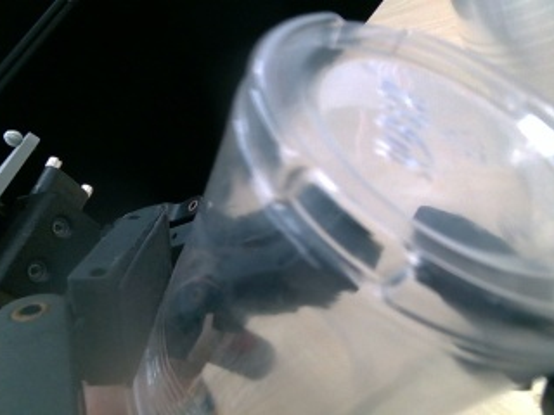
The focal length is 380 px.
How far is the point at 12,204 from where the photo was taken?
13.8 centimetres

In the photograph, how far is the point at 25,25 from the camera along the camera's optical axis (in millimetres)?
891

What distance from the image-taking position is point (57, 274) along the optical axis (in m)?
0.141

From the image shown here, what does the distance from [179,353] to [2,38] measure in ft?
3.594

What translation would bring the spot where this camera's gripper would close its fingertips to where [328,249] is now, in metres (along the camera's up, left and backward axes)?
(0.000, -0.007, 0.036)

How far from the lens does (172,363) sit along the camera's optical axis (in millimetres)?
81

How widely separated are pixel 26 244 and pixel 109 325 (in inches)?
3.34

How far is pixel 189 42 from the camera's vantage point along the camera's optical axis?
0.935 meters

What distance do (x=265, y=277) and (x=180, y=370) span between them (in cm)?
2.8

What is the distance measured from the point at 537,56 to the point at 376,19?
29.7 cm

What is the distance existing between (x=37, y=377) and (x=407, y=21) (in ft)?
1.729

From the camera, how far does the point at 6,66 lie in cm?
84.5

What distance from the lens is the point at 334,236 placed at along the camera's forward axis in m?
0.077

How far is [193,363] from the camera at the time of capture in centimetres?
8.1

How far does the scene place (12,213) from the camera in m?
0.136

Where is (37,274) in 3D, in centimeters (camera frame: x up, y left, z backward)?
(-2.5, 8.9, -13.5)

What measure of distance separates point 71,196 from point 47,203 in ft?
0.042

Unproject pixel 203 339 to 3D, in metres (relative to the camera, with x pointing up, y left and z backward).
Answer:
(-0.029, 0.016, -0.082)

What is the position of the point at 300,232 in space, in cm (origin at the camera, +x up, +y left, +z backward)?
(-0.5, -0.5, -8.0)
